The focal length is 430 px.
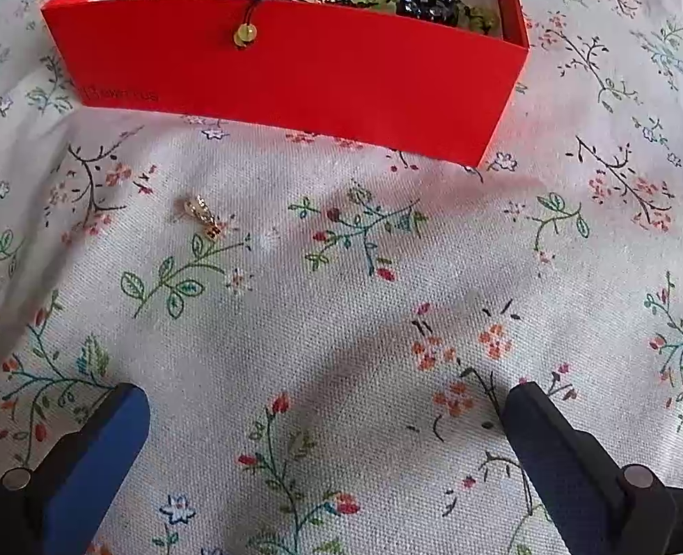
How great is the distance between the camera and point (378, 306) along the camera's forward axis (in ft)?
0.406

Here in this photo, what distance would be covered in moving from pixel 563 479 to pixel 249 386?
84mm

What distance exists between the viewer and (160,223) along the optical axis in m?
0.133

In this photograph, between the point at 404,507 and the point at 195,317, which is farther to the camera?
the point at 195,317

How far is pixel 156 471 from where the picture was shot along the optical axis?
0.104m

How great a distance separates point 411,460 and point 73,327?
10.9 cm

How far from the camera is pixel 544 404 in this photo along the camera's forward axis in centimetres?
9.3

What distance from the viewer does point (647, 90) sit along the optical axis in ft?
0.587

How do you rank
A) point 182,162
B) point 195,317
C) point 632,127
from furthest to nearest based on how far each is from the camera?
point 632,127
point 182,162
point 195,317

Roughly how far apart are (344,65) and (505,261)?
0.264 feet

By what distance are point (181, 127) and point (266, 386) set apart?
0.104 metres

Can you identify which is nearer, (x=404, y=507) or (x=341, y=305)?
(x=404, y=507)

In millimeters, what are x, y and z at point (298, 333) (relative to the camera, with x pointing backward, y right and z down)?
(-121, -12, 16)

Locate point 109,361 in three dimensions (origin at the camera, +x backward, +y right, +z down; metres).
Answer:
(-0.115, -0.070, 0.026)

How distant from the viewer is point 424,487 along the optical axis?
101 mm

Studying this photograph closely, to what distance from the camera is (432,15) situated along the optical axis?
13.1cm

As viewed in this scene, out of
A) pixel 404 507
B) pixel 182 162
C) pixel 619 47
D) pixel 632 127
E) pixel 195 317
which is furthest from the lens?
pixel 619 47

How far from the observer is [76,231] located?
13.0cm

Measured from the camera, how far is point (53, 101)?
0.526 ft

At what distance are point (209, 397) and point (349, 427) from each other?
0.131ft

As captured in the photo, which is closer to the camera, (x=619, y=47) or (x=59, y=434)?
(x=59, y=434)

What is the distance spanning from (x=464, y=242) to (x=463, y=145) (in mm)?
40

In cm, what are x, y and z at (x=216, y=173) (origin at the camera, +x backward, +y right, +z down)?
(-14.3, -4.4, -3.7)
